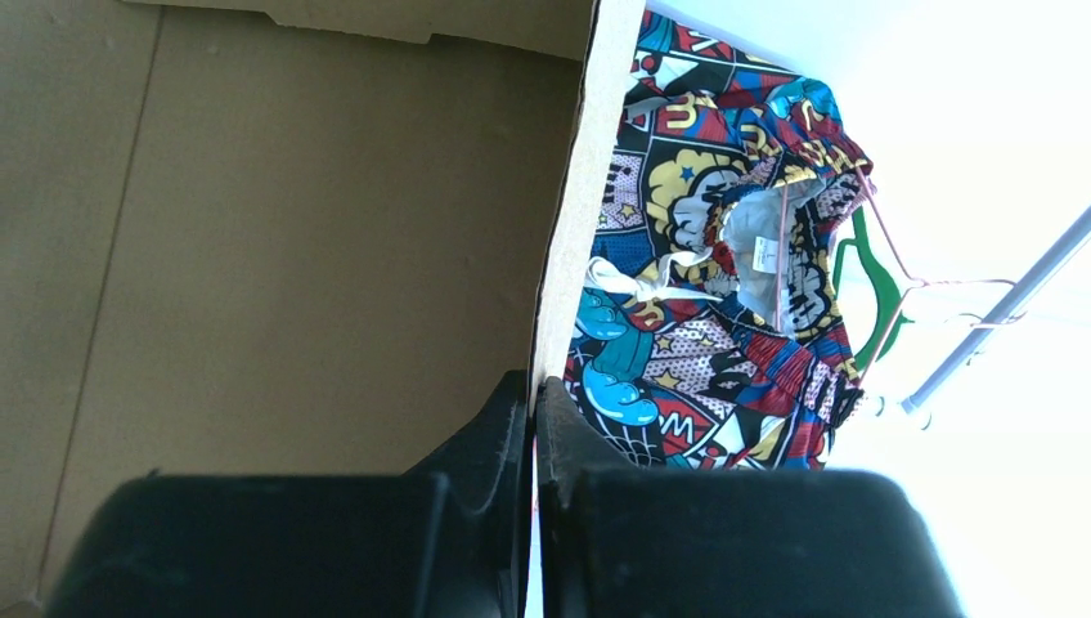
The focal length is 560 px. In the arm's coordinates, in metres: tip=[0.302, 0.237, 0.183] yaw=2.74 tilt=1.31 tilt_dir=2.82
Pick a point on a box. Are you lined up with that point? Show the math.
Box: at (286, 189)
Spot straight below the gripper: (31, 276)
Gap right in the image ≈ 0.054 m
Gap up in the image ≈ 0.010 m
Image right, in the arm's axes = (cos(yaw), sin(yaw)) = (cos(2.74), sin(2.74)) = (-0.920, 0.391)
Image up, in the arm's axes = (-sin(yaw), cos(yaw)) = (-0.391, -0.920)
Move = gap right · image right + gap up · image up = 0.054 · (-0.920, 0.391) + 0.010 · (-0.391, -0.920) = (-0.054, 0.012) m
New position = tip + move = (0.302, 0.237) + (-0.054, 0.012) = (0.248, 0.249) m
Length of the move = √((-0.054)² + 0.012²) = 0.055 m
Lined up (within 0.02 m)? 0.055 ≥ 0.02, so no
